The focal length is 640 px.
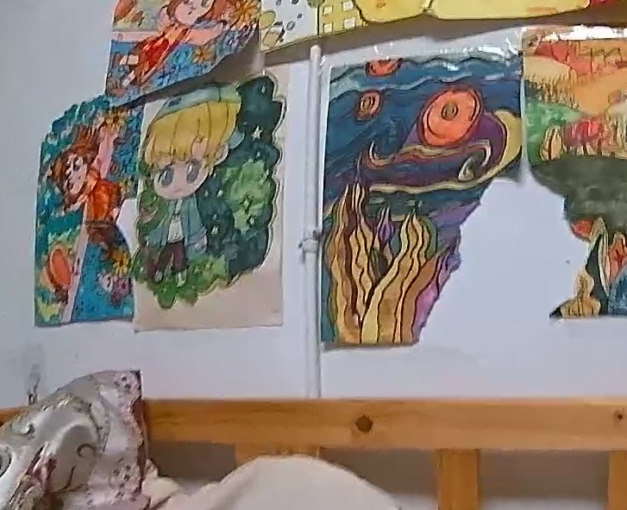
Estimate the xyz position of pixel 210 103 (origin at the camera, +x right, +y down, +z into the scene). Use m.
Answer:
(-0.160, -0.227, 0.945)

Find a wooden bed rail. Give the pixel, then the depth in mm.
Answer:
(533, 425), 631 mm

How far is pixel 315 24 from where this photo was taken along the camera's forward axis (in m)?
0.866

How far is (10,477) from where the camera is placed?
1.990 feet

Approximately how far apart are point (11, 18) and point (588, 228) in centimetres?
123.0

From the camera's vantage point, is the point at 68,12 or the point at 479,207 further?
the point at 68,12

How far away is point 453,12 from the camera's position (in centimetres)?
78.9

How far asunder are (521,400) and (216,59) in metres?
0.655

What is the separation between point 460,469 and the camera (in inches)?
26.05

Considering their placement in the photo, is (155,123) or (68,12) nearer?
(155,123)

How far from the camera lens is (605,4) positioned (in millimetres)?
715

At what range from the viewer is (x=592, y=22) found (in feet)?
2.363

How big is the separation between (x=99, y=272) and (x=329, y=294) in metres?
0.411

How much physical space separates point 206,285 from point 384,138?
316 mm

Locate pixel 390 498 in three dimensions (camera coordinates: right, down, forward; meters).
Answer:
(0.083, 0.275, 0.694)

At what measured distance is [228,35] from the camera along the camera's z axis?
93.9 cm

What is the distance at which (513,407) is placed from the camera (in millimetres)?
643

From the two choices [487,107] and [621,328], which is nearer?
[621,328]
